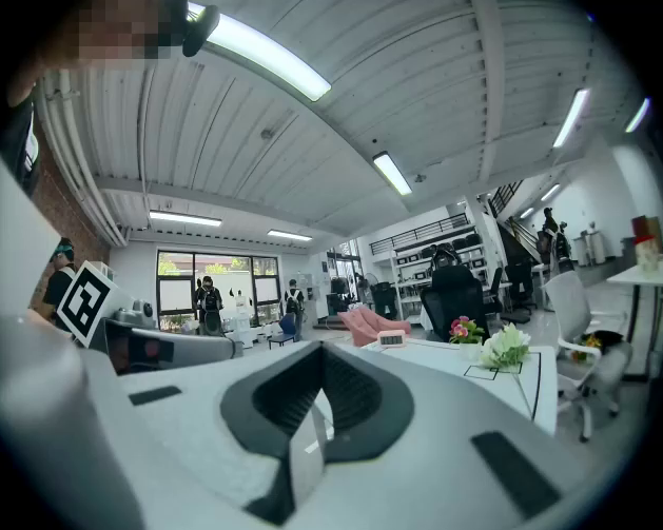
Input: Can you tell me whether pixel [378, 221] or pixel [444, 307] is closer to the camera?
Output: pixel [444, 307]
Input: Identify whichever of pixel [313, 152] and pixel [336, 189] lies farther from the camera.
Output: pixel [336, 189]
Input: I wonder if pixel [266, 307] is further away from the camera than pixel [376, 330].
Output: yes
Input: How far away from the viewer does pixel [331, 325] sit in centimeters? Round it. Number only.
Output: 458
